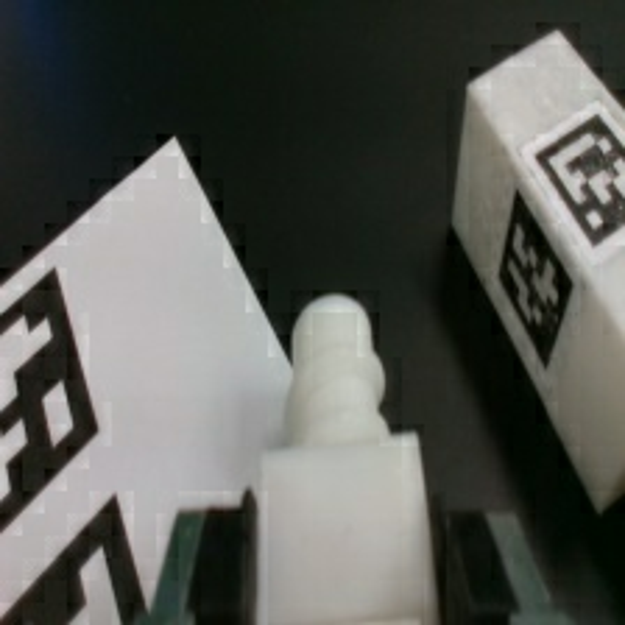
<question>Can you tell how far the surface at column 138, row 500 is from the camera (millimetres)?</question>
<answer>It's roughly 118 millimetres from the lens.</answer>
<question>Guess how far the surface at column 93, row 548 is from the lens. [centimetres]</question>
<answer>Somewhere near 11.4 centimetres.</answer>
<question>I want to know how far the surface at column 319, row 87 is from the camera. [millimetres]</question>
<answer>The camera is 178 millimetres from the surface at column 319, row 87.</answer>
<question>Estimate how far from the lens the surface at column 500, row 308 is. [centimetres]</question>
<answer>It's about 12.6 centimetres away.</answer>
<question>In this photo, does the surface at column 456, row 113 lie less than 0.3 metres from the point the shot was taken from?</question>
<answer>Yes.</answer>
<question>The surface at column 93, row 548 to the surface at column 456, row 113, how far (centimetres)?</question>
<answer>It's about 14.2 centimetres.</answer>
